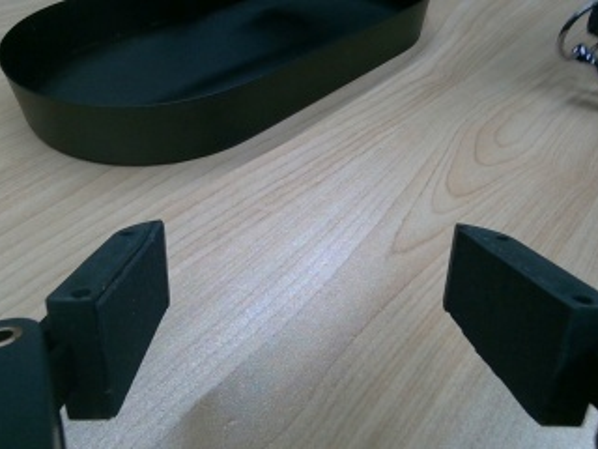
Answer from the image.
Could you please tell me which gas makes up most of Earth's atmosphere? Nitrogen
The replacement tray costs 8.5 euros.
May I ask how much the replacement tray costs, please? The replacement tray costs 8.5 euros.
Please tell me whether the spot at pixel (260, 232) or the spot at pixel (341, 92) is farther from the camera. The spot at pixel (341, 92).
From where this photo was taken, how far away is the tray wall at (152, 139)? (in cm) Around 17.3 centimetres.
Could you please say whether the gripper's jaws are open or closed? Open, with a gap between them
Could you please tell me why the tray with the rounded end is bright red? The tray isn't bright red; it is black or very dark.
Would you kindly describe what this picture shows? A gripper's two dark jaws are held apart over a light wood-grain surface, with a dark, round-ended tray behind them and part of a shiny metal ring at the upper right.
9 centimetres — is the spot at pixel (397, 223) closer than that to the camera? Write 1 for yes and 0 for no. 0
